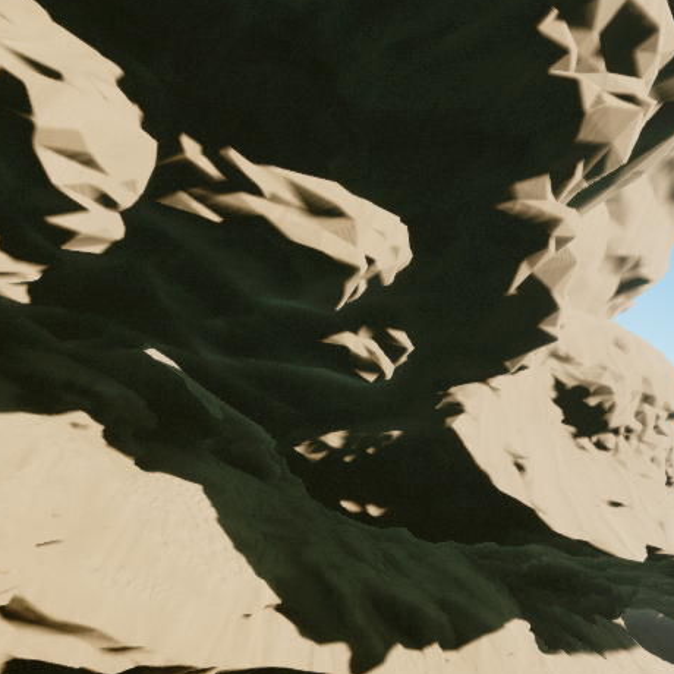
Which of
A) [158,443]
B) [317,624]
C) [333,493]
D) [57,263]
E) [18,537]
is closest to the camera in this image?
[18,537]

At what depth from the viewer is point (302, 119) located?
13.1 meters

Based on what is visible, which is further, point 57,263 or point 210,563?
point 210,563

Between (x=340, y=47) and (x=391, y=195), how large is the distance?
4.81m

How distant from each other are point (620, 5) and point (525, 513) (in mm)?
15153

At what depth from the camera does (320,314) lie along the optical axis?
50.6ft

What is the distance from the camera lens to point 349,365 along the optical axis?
15.7 meters

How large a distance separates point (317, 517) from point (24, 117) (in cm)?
1742

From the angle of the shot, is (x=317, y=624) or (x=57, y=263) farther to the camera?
(x=317, y=624)

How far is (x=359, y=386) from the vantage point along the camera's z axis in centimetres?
1974

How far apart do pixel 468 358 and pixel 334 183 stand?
9059mm

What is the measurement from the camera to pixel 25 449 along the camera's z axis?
11.6 meters

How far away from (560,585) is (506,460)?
16935 mm

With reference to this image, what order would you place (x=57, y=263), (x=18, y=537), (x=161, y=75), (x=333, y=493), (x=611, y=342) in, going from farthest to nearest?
(x=611, y=342) → (x=333, y=493) → (x=161, y=75) → (x=57, y=263) → (x=18, y=537)

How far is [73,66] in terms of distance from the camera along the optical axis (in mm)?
9163

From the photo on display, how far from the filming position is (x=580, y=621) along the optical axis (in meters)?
34.1

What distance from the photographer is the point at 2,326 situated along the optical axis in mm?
14227

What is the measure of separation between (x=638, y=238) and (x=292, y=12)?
24.9 metres

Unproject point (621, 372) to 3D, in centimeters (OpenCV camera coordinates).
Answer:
(1209, 141, 2085)

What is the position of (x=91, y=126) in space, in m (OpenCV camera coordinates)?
(-5.18, -4.45, 9.27)

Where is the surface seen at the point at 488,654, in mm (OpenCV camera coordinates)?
(4971, 10401, 16853)

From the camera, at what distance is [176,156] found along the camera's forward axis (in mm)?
12125
